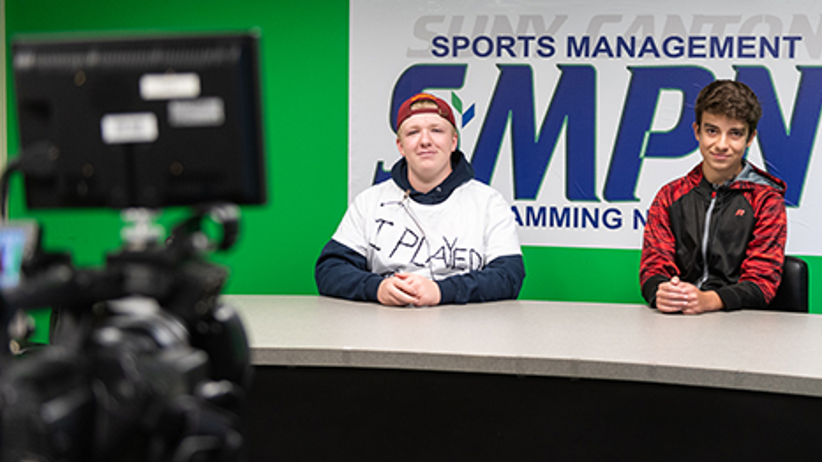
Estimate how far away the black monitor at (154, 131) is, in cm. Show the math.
Edge pixels: (17, 121), (262, 120)
True size: about 27.9 cm
Apparent size = sqrt((262 - 17)^2 + (121 - 120)^2) = 245 px
Focal length: about 860 px
Distance from the camera = focal length * true size / apparent size = 860 * 27.9 / 245 = 97.9 cm
